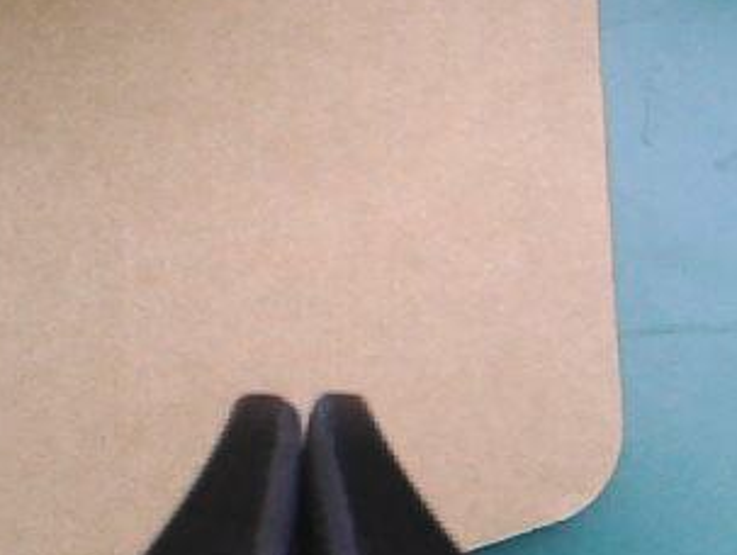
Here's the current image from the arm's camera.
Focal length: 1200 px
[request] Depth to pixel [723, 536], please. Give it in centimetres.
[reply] 25 centimetres
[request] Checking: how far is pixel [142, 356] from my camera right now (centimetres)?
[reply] 25 centimetres
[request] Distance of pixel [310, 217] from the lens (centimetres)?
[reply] 26 centimetres
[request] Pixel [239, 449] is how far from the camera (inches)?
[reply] 4 inches
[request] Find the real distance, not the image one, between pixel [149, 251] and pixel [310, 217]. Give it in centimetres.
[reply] 4 centimetres
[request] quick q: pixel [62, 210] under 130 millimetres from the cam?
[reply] no
